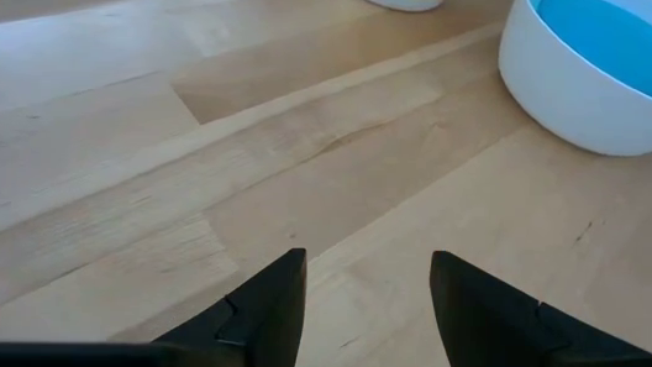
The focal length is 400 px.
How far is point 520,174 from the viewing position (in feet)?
0.783

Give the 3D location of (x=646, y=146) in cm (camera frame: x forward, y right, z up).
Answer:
(24.0, 19.6, 2.3)

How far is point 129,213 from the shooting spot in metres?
0.168

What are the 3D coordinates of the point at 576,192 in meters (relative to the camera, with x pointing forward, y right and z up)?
(0.241, 0.153, -0.005)

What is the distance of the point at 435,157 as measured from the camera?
0.755 feet

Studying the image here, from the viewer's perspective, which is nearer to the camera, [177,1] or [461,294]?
[461,294]

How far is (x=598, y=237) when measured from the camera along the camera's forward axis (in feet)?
0.733

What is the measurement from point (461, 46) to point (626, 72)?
0.397 feet

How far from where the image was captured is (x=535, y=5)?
277 millimetres

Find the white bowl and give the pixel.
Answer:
(605, 69)

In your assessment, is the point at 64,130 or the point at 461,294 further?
the point at 64,130

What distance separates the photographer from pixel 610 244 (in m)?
0.222

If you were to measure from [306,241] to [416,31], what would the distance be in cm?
20.5

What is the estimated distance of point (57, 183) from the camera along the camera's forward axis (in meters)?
0.168

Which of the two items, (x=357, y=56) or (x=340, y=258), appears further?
(x=357, y=56)

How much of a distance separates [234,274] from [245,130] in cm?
8.0

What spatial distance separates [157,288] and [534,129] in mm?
248

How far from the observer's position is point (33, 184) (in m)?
0.166
